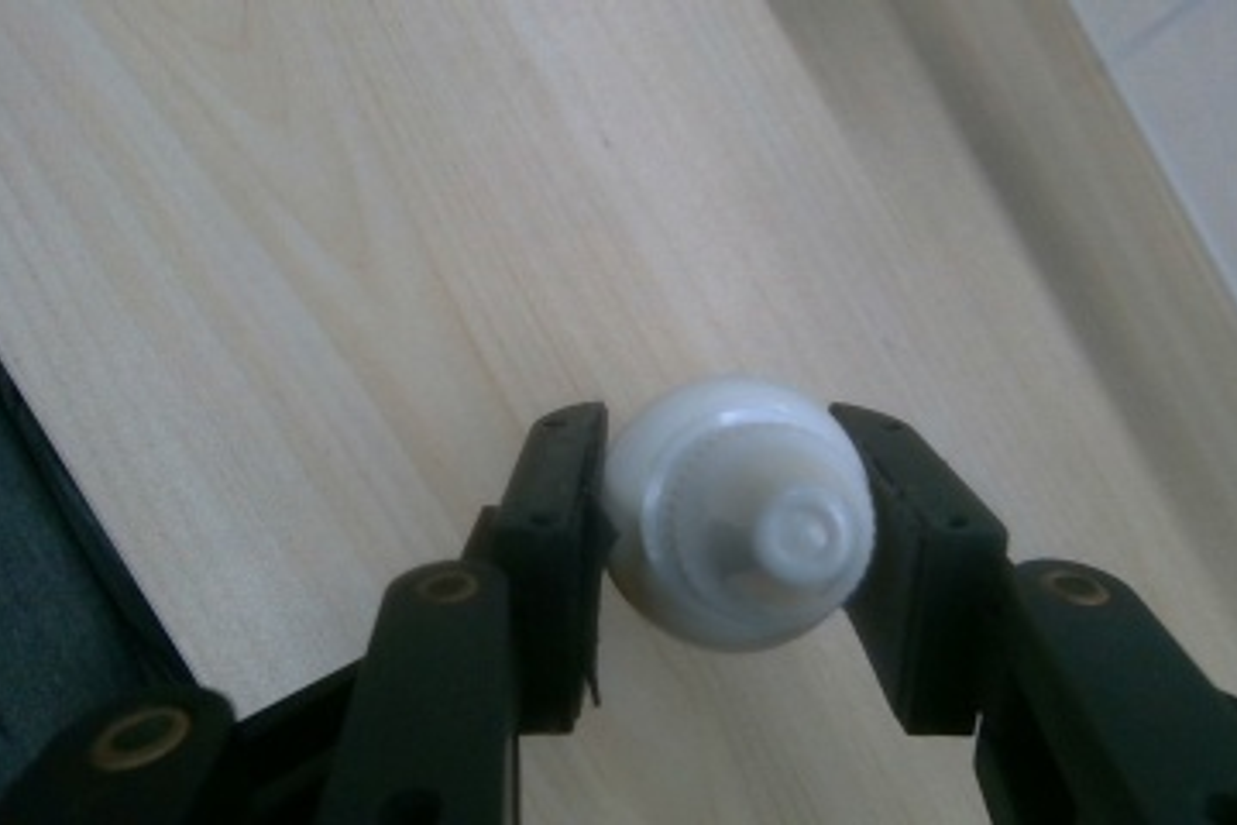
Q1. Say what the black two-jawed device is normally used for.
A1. Gripping and picking up objects.

Q2. Please work out how wide the small white capped bottle located at <740, 513> is. Measure in cm.
A2. ~3 cm

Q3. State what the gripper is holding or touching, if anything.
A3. The gripper has a rounded, whitish bottle-like object between its jaws.

Q4. If I'm looking through this camera, how far away is the small white capped bottle located at <740, 513>? Measure in cm.
A4. ~7 cm

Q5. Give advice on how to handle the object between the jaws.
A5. Grip it evenly from both sides with gentle pressure and keep it upright.

